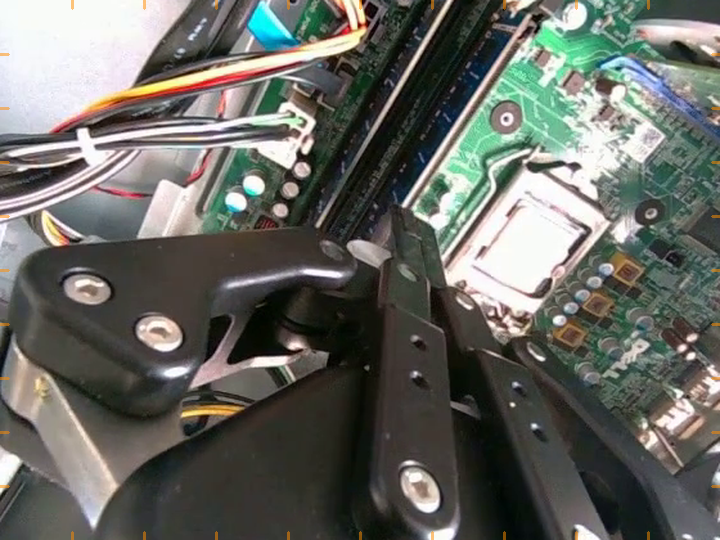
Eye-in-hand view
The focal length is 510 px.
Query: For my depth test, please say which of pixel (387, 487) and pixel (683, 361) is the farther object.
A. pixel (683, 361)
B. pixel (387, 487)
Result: A
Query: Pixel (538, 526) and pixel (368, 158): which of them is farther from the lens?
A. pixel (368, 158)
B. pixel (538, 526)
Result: A
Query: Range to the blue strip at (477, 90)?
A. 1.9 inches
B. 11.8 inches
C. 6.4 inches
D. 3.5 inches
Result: C
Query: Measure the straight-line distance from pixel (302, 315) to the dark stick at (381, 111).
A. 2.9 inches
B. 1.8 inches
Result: A
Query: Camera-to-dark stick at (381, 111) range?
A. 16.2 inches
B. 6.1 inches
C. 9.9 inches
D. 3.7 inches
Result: B
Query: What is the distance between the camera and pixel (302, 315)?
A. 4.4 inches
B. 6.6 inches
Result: A
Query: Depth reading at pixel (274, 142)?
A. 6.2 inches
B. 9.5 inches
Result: A
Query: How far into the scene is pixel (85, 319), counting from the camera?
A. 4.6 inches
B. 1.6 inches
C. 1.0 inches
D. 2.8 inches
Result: D
